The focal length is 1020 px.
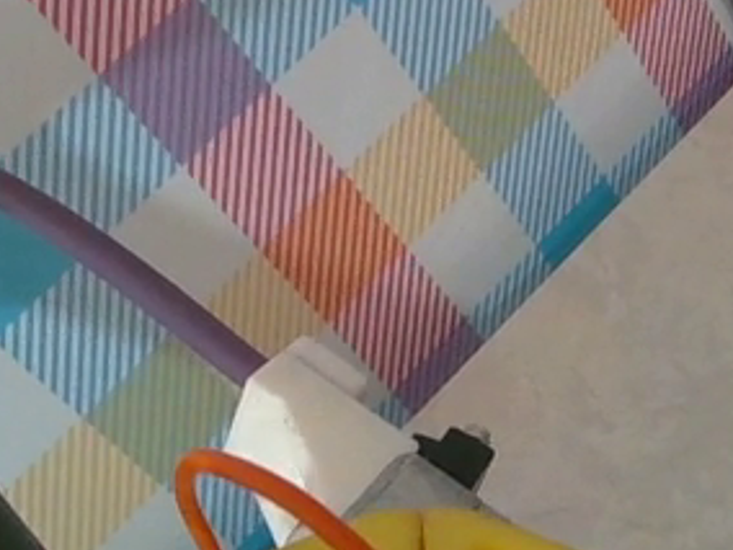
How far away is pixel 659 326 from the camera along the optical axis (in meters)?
0.689

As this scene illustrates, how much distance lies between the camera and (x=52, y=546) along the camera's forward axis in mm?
768

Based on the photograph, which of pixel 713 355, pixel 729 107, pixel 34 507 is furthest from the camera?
pixel 729 107

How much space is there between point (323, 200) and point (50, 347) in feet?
0.730

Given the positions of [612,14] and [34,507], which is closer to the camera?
[34,507]

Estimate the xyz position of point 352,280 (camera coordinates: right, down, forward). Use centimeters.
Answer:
(-1.0, 0.3, 80.5)

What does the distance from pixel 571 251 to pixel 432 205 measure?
5.85 inches

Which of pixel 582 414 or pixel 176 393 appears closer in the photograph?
pixel 582 414

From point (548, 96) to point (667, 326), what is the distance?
241mm

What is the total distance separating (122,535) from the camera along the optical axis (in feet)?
2.586

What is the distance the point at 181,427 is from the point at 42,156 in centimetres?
23.1

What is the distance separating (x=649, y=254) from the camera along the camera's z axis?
74.4cm

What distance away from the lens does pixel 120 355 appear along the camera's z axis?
0.746 metres

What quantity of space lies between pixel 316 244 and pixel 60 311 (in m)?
0.192

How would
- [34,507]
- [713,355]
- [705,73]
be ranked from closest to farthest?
[713,355], [34,507], [705,73]

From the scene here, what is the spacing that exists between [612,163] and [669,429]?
322 mm

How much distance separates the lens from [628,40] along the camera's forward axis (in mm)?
849

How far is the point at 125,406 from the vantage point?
2.489ft

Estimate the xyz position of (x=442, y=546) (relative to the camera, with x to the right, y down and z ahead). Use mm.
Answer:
(6, 22, 84)

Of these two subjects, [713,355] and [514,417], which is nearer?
[713,355]

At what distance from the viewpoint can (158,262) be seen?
737mm

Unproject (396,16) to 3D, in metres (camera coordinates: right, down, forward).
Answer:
(0.023, -0.196, 0.756)

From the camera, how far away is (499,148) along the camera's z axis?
0.825m
